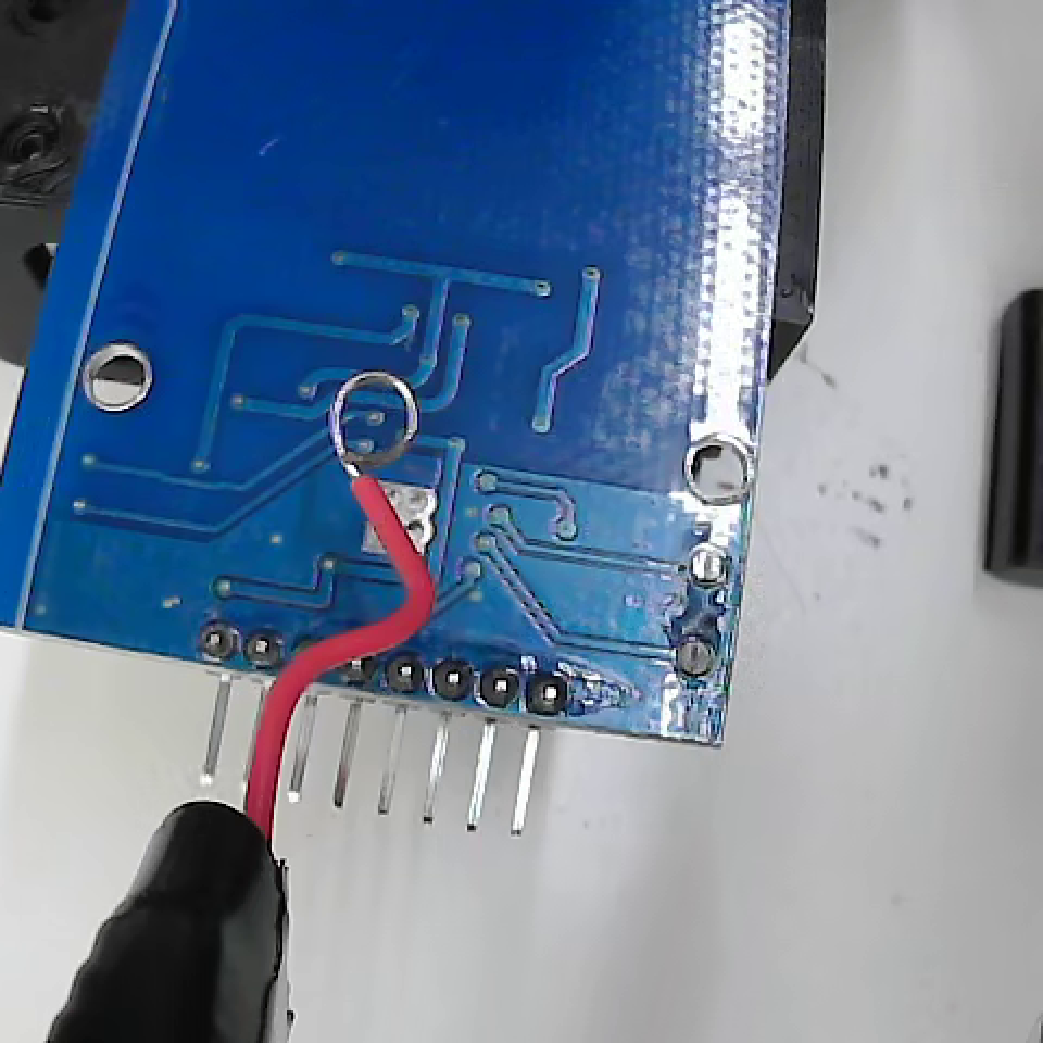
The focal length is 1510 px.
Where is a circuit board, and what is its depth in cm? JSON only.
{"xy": [522, 177], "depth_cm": 18.1}
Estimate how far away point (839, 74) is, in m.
0.272
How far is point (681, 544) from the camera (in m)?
0.170
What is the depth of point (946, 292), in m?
0.261
